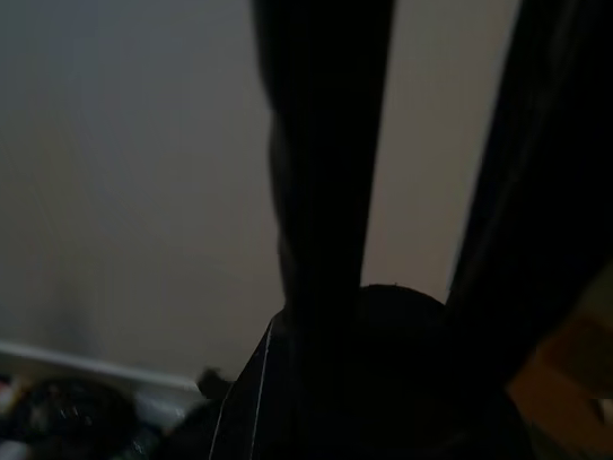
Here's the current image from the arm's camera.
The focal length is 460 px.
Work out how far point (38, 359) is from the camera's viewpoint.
34.8 inches.

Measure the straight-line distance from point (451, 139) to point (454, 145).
0.3 inches.

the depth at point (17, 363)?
35.7 inches.

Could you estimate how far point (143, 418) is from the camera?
32.9 inches.

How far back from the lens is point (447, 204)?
19.9 inches.

